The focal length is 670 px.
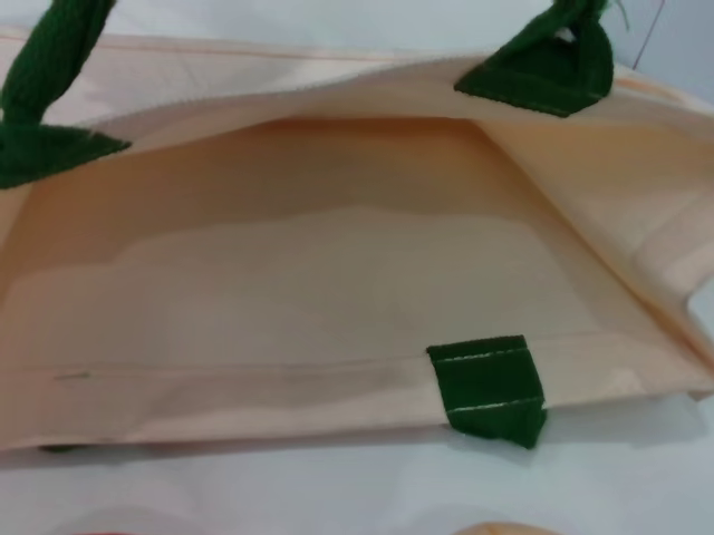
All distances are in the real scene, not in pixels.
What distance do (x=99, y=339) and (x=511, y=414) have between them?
135mm

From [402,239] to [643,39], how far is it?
0.989 feet

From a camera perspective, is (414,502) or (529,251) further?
(529,251)

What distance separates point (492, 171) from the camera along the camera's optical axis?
0.311 meters

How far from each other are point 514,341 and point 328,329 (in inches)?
2.56

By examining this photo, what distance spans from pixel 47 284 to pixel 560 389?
17.8 centimetres

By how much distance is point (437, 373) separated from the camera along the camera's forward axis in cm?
22.3

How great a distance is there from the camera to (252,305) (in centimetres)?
24.0

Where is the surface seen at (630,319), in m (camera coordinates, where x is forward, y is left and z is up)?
(0.249, -0.097, -0.018)

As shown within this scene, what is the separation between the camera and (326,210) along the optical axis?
0.282 m

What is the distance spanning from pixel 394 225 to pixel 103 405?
13.1 cm

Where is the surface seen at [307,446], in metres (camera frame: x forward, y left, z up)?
(0.205, 0.017, -0.054)

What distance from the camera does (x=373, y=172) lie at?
304 millimetres

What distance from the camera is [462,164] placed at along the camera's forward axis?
1.029ft

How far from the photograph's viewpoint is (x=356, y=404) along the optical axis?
213 mm

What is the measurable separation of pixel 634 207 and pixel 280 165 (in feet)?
0.485

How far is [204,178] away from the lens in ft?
0.943

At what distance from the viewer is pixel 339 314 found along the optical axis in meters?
0.241

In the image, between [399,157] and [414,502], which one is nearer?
[414,502]

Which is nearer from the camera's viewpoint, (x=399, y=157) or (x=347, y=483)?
(x=347, y=483)

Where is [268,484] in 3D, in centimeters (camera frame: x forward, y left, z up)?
(19.6, 2.8, -6.2)
